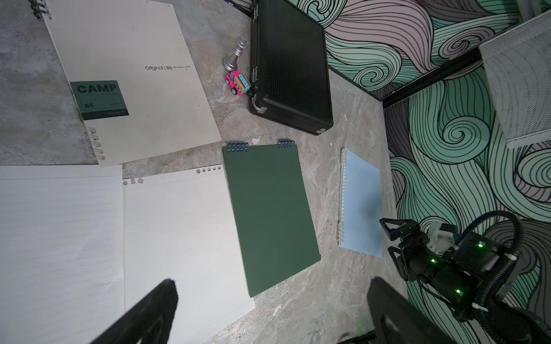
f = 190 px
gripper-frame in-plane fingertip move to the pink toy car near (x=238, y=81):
68 millimetres left / 71 millimetres up
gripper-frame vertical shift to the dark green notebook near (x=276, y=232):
190 millimetres down
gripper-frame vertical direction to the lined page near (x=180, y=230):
down
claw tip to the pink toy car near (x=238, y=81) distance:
378 millimetres
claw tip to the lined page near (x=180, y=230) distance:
259 millimetres
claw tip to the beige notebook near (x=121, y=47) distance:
412 millimetres
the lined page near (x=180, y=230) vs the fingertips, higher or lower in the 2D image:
higher
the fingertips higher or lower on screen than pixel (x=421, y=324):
higher
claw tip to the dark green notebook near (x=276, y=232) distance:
310 millimetres
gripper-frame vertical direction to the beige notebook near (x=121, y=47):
up
